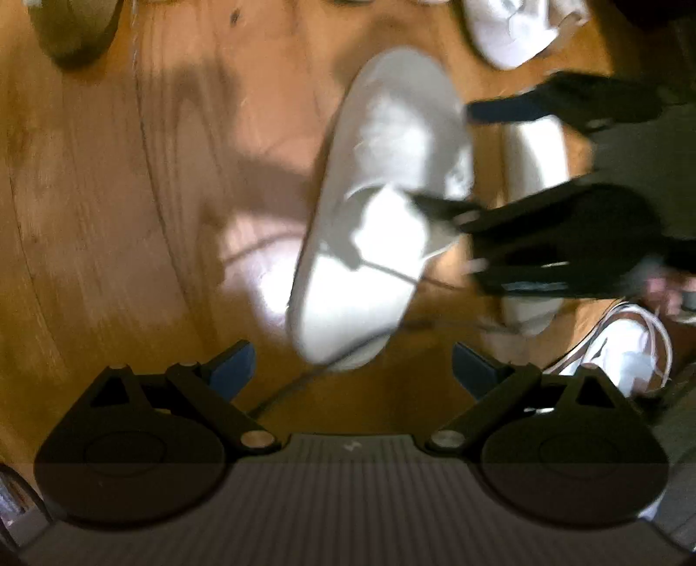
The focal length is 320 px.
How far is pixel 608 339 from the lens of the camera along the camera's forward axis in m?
0.450

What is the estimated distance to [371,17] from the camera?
22.4 centimetres

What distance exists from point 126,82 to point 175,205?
112 mm

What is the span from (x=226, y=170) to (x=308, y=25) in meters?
0.141

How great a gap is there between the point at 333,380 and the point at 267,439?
0.760ft

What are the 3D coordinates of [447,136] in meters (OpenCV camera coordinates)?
(0.082, -0.120, 0.258)

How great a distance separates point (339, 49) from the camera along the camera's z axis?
22.3cm

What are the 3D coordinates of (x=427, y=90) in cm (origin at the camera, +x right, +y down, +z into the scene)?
(6.5, -16.2, 24.8)

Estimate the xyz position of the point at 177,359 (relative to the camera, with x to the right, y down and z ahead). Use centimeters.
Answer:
(-14.4, 7.0, 22.9)

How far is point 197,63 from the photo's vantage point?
18.6 cm

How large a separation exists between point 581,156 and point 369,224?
1.183 ft

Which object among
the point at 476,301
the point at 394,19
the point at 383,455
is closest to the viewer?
the point at 383,455

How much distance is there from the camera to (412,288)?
29.0 centimetres

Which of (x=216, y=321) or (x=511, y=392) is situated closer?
(x=511, y=392)

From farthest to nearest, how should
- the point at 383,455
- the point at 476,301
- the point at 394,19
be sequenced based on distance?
the point at 476,301 → the point at 394,19 → the point at 383,455

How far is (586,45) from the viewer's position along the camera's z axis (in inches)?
13.44

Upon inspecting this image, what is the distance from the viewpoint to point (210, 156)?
0.209 metres

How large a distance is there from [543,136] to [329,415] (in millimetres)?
370

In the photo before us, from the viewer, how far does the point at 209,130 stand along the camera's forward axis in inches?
8.02

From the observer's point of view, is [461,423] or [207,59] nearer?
[461,423]

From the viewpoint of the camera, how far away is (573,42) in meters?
0.327

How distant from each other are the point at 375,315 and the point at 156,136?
0.233m
